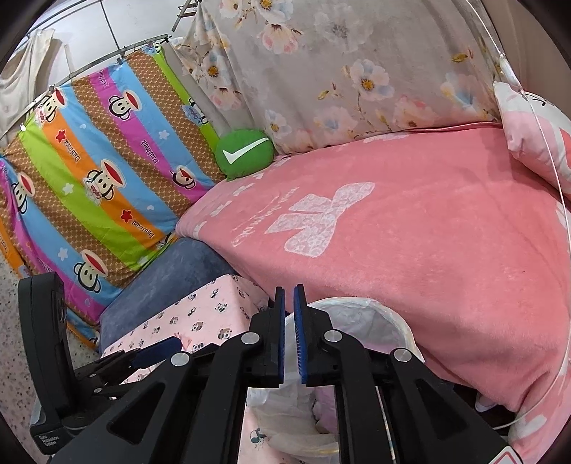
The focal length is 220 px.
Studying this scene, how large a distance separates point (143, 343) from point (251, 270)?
15.86 inches

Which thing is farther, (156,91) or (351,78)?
(156,91)

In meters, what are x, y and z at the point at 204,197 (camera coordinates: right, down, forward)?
(-0.463, -0.200, 1.219)

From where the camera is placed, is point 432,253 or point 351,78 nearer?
point 432,253

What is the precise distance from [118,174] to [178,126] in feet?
1.438

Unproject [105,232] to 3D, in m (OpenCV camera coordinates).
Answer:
(-0.898, -0.006, 0.848)

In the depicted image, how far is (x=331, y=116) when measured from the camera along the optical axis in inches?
34.24

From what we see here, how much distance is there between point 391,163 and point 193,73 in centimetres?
118.6

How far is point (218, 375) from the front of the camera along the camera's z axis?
0.190 feet

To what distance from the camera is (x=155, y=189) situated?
102.9 cm

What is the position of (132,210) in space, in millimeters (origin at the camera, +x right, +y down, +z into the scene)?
(-783, -118, 951)

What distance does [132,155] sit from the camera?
90.0 centimetres

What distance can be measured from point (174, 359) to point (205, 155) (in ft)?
4.432

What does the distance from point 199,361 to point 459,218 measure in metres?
0.412

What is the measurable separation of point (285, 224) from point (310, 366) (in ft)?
1.659

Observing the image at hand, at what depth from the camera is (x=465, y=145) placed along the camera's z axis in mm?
444

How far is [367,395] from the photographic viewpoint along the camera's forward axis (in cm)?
4.9

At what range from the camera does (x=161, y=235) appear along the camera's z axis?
1095mm

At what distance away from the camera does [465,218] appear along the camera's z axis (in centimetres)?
29.3

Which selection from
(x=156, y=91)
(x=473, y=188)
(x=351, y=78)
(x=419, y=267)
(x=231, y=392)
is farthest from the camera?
(x=156, y=91)

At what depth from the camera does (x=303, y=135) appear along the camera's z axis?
3.519 ft

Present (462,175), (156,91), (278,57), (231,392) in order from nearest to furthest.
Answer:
(231,392) < (462,175) < (278,57) < (156,91)
